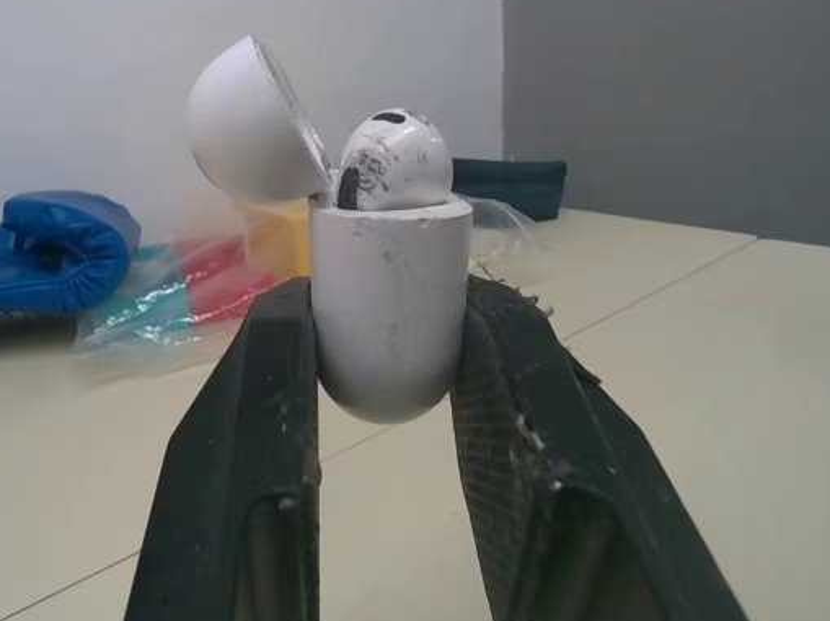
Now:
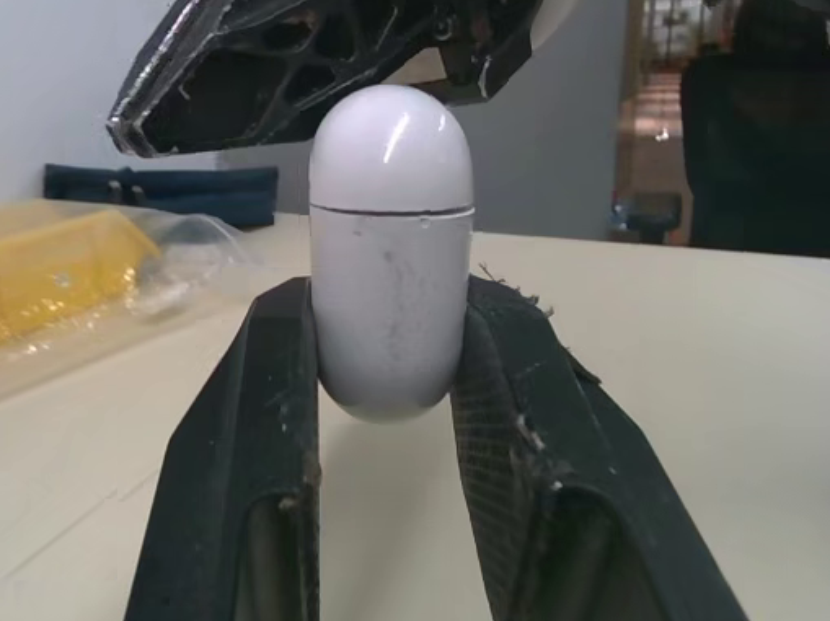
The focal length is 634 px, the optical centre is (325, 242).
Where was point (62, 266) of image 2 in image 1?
hidden
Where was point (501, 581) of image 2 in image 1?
on the gripper
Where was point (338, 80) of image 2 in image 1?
moved
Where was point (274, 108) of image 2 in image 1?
moved
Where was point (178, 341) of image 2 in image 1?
hidden
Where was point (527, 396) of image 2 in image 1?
on the gripper
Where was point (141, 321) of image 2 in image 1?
hidden
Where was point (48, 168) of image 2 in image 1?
hidden
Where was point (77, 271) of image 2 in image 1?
hidden
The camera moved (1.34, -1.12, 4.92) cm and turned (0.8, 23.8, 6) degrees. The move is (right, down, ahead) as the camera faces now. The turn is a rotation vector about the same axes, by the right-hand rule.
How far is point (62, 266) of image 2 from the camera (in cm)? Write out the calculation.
Same point in image 1: hidden, so can't triangulate
Depth: about 52.6 cm
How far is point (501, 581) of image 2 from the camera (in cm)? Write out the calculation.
Same point in image 1: it moves with the camera, so can't triangulate
Depth: about 6.8 cm
